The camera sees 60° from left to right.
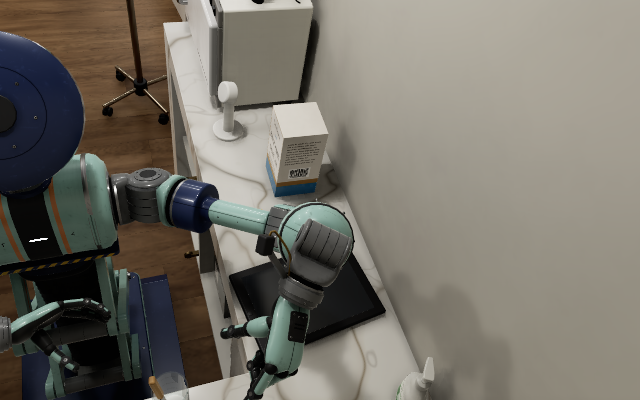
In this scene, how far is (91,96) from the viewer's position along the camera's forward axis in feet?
9.41

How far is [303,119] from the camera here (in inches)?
53.78

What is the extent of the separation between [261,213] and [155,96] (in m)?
2.09

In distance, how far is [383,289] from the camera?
1379 mm

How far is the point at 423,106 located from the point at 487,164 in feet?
0.72

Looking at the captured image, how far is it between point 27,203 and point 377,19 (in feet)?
2.64

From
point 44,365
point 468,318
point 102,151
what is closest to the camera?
point 468,318

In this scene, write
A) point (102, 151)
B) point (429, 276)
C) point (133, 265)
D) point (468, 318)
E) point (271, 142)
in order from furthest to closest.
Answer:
point (102, 151) → point (133, 265) → point (271, 142) → point (429, 276) → point (468, 318)

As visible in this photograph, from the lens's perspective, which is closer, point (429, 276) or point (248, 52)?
point (429, 276)

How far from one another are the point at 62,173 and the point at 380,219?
0.71m

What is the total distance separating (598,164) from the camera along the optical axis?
68.9 centimetres

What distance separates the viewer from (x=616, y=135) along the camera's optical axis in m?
0.66

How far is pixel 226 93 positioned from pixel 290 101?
12.01 inches

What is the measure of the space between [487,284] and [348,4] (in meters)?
0.76

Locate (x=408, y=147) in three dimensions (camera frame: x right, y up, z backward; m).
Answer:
(0.186, 0.110, -1.153)

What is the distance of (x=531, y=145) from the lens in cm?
79.8

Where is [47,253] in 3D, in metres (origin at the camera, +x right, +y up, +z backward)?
(-0.570, -0.112, -1.149)

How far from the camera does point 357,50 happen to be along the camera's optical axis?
1.32 meters

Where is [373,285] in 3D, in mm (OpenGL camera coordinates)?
(134, -215, -1381)

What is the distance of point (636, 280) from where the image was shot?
66.2 cm

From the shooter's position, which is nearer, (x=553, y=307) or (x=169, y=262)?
(x=553, y=307)

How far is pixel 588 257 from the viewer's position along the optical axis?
2.389 feet

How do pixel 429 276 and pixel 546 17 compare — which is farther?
pixel 429 276
